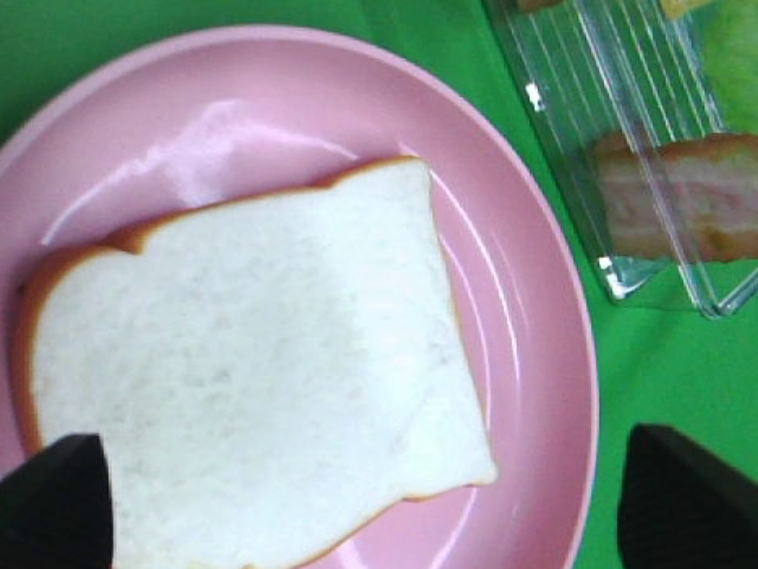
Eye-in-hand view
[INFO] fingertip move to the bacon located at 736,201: Right: 12.1 cm, up: 0.3 cm, forward: 14.7 cm
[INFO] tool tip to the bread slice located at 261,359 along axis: 9.5 cm
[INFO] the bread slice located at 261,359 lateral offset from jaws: Left: 2.7 cm
